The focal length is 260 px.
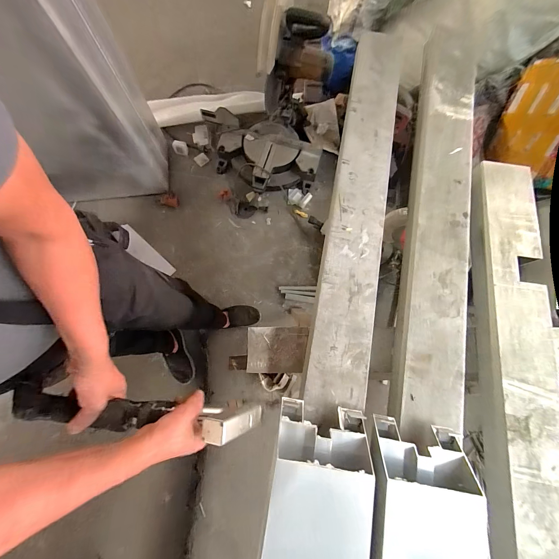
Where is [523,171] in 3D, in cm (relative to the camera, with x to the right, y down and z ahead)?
(59.0, -26.0, 63.0)

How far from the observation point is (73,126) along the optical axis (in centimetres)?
92.7

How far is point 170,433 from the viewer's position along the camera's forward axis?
36.8cm

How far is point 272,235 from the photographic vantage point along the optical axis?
51.80 inches

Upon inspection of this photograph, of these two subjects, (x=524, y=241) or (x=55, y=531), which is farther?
(x=55, y=531)

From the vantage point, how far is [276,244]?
1.308m

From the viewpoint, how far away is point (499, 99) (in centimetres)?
108.6

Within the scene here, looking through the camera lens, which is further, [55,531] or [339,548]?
[55,531]

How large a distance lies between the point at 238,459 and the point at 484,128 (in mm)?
1659

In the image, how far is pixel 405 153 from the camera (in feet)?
3.974

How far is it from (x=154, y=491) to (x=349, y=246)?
4.124 ft

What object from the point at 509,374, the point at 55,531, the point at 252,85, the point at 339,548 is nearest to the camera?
the point at 339,548

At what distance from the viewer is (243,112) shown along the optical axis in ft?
4.535

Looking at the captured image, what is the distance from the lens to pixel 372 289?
21.77 inches

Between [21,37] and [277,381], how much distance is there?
1.326 meters

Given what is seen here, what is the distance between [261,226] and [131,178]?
25.25 inches

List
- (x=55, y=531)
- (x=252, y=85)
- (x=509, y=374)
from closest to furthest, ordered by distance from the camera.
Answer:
1. (x=509, y=374)
2. (x=55, y=531)
3. (x=252, y=85)

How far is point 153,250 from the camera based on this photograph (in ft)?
4.158

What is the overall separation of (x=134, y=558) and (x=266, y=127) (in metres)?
1.882

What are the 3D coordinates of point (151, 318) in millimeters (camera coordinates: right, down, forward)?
(-309, 95, 628)

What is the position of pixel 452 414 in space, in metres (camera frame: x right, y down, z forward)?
(0.331, 0.259, 0.499)

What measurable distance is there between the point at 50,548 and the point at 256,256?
54.54 inches

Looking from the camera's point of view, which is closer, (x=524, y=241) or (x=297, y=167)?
(x=524, y=241)
